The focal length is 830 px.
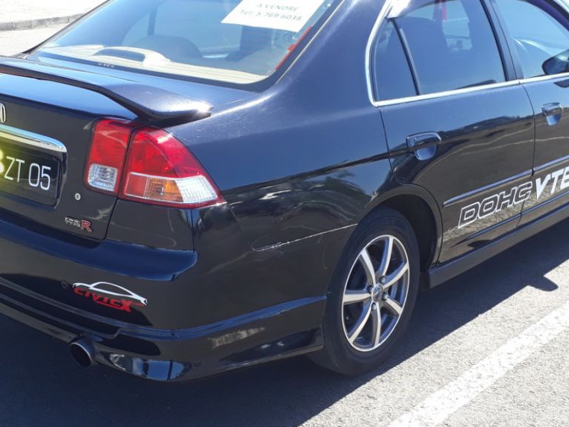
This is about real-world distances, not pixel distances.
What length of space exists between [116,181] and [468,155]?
1.74 meters

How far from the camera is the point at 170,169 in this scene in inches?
106

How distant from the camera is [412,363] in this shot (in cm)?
374

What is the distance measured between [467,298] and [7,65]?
104 inches

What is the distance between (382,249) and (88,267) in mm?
1294

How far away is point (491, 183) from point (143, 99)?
196cm

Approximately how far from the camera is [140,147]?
272 centimetres

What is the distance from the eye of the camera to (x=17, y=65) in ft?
10.3

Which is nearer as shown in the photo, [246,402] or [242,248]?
[242,248]

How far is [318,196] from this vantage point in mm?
3065

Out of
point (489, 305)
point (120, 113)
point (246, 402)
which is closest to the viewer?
point (120, 113)

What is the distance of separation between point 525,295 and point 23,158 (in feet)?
9.02

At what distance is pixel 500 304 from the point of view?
4.37 meters

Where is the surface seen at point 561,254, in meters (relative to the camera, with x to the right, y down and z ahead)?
(1.68, 0.25, 5.11)

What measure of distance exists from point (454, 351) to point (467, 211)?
647 millimetres

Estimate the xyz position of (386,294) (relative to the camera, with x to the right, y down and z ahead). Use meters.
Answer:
(0.44, 0.35, 3.62)

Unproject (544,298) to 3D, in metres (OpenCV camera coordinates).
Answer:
(1.38, 0.45, 4.46)

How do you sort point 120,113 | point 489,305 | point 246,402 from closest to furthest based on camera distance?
point 120,113 → point 246,402 → point 489,305

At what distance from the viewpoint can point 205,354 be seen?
2.84 metres

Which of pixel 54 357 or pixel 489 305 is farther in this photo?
pixel 489 305

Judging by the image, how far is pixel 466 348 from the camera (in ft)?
12.8

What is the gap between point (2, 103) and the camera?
3.04m
